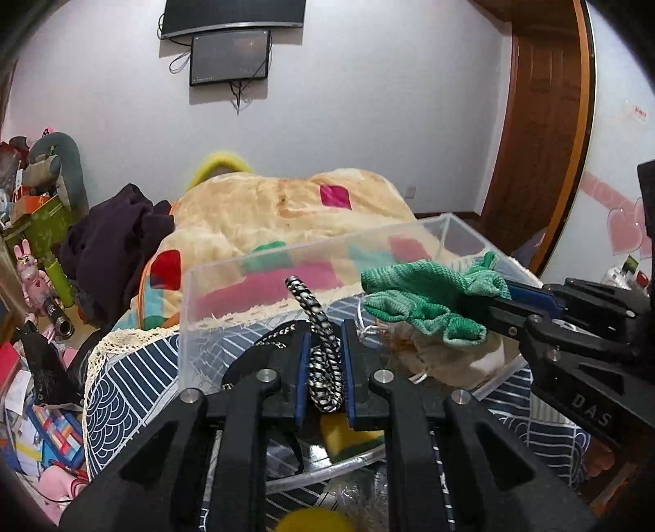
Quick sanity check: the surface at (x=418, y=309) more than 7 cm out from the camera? Yes.
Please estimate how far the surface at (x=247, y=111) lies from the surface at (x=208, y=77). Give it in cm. 30 cm.
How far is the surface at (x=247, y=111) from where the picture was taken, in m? 1.10 m.
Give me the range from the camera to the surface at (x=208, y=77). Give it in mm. 863 mm.
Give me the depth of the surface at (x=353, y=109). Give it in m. 1.28 m.
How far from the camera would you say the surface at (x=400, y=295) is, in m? 0.13 m.
